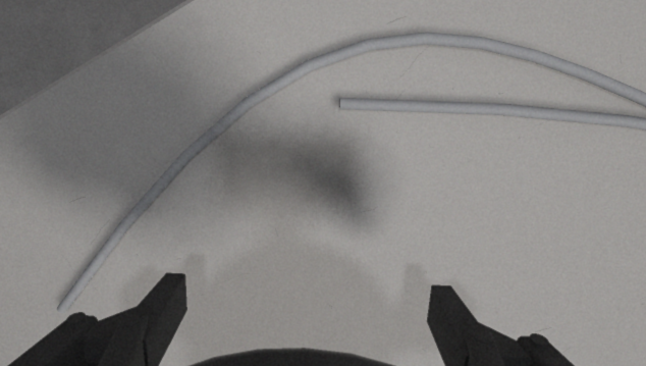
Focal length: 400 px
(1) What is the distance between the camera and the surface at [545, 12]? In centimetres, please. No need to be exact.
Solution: 15 centimeters
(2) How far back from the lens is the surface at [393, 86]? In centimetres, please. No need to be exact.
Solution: 16 centimeters
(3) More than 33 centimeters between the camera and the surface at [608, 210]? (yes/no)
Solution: No
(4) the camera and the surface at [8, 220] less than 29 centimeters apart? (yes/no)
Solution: Yes
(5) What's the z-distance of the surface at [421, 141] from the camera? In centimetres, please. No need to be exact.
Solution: 16 centimeters
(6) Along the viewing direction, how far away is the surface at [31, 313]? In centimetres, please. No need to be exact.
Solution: 18 centimeters
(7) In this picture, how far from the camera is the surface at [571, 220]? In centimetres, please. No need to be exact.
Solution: 17 centimeters
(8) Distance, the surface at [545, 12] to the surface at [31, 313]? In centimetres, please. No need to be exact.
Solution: 26 centimeters
